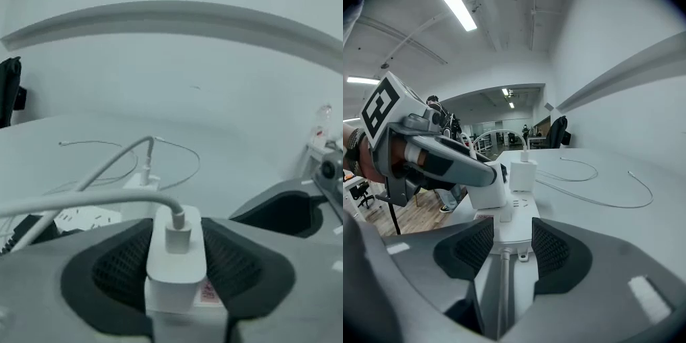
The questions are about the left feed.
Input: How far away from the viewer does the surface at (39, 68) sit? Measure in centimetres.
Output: Around 113.3 centimetres.
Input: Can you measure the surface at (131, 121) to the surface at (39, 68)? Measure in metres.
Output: Estimated: 1.435 metres.
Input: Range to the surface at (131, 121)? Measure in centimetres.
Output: The depth is 79.9 centimetres.
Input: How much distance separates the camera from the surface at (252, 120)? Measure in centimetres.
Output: Roughly 96.2 centimetres from the viewpoint.
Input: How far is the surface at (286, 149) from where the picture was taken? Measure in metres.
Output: Depth: 0.993 metres.
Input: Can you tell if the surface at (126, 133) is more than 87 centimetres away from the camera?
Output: no
